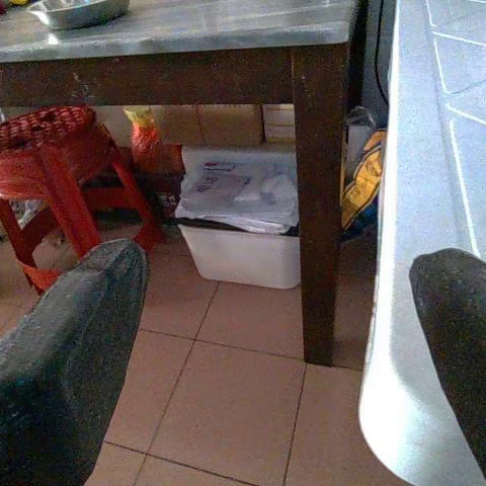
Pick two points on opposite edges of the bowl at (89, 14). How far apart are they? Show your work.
Actual size ≈ 12.6 cm
Opposite edges: (33, 14), (123, 14)
Size in the image = 123 − 33 = 90 px
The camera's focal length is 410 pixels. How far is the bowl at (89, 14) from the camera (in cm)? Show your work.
Depth = focal length × actual size ÷ size in the image = 410 × 12.6 ÷ 90 = 57.4 cm
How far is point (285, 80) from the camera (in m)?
0.51
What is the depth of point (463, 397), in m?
0.08
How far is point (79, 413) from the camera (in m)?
0.07
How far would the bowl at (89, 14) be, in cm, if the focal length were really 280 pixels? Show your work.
Depth = focal length × actual size ÷ size in the image = 280 × 12.6 ÷ 90 = 39.2 cm
